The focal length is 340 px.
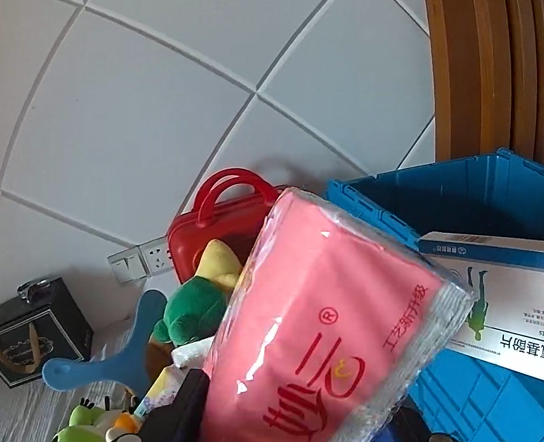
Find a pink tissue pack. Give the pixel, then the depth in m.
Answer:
[310, 375], 0.071 m

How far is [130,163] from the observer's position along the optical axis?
666mm

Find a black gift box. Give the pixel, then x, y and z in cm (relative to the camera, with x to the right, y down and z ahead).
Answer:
(32, 339), at (-53.8, 23.1, 58.1)

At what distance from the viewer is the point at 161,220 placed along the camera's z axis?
73.3 cm

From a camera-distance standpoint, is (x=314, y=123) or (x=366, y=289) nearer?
(x=366, y=289)

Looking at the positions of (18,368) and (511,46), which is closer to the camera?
(18,368)

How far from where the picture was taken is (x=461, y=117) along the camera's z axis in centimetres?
72.5

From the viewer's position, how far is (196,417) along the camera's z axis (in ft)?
0.267

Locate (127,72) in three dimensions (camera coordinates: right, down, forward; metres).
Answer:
(-0.285, -0.311, 0.595)

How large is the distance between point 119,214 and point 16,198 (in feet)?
0.839

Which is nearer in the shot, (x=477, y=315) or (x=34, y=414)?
(x=477, y=315)

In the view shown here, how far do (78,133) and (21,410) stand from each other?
0.643 meters

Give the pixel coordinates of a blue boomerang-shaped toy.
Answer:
(106, 364)

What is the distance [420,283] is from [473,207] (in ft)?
2.142

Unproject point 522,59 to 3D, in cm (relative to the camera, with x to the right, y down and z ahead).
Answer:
(65.6, -48.8, 65.6)

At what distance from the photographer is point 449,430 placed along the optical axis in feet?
0.914

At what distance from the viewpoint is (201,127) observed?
0.688 meters

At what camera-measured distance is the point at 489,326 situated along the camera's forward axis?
151 mm

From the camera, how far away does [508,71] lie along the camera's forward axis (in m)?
0.657

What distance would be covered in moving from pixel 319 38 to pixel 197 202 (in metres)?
0.451
